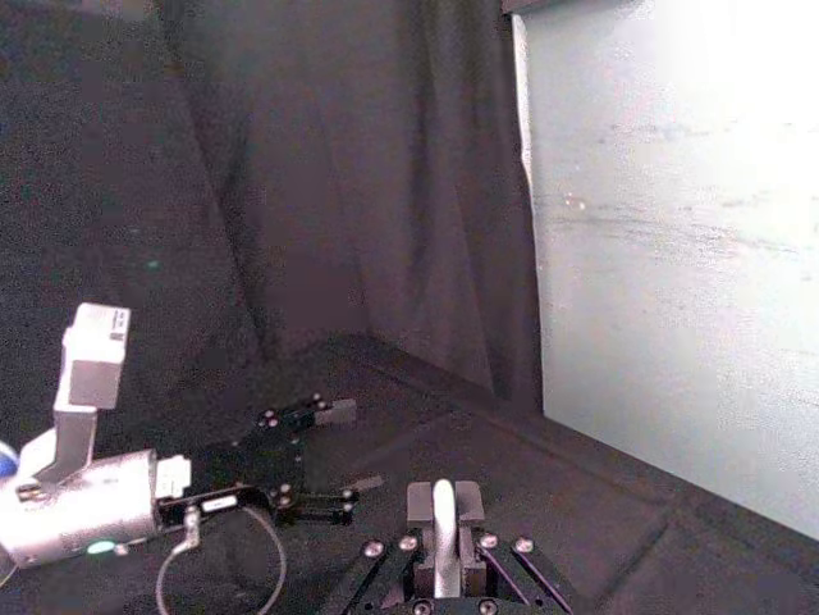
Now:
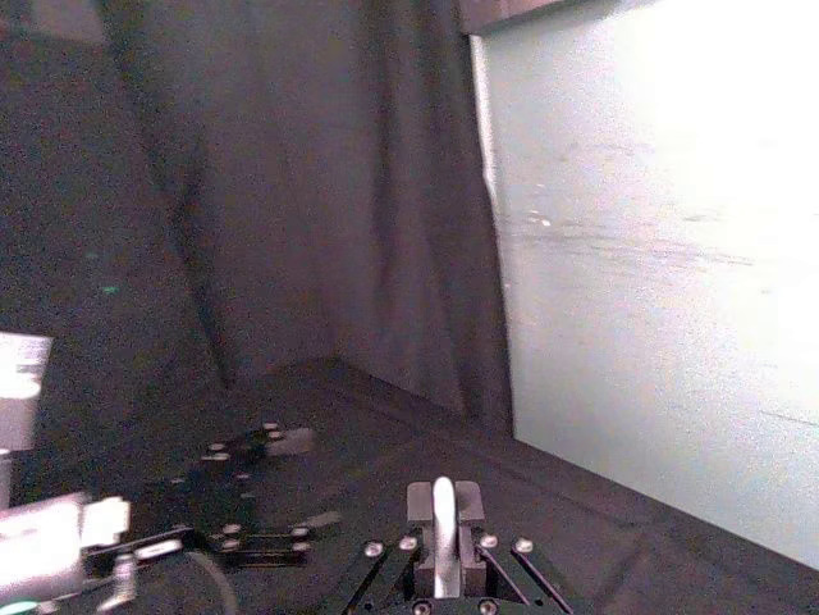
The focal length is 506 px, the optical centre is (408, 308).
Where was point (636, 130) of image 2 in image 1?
[677, 112]
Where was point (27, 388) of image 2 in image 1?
[118, 354]
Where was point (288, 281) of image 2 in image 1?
[326, 259]
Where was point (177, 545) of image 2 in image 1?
[235, 500]
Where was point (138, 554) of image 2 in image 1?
[203, 506]
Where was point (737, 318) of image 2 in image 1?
[774, 304]
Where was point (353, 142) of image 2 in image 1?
[391, 124]
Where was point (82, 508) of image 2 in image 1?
[155, 463]
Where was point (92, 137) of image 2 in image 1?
[145, 120]
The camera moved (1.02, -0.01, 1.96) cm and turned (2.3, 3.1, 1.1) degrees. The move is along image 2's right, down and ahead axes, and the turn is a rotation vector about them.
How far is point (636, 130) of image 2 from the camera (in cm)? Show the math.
Match in image 1: (677, 112)
Lens distortion: small
With the camera's turn undone = (677, 112) rotated by (-2.3, -3.1, -1.1) degrees = (636, 135)
Disparity in y = 135 - 130 = 5 px, too small to triangulate
Estimated depth ≈ 65.5 cm
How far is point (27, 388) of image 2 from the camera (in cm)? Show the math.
Match in image 1: (118, 354)
Lens distortion: small
With the camera's turn undone = (118, 354) rotated by (-2.3, -3.1, -1.1) degrees = (80, 383)
Disparity in x = 80 - 27 = 53 px
Pixels from centre = 80 - 408 = -328 px
Depth = (focal length × move right - pixels from centre × move ahead) / disparity = (506 × 1.02 - (-328) × 1.96) / 53 = (516.12 - (-642.88)) / 53 = 1159 / 53 = 21.9 cm
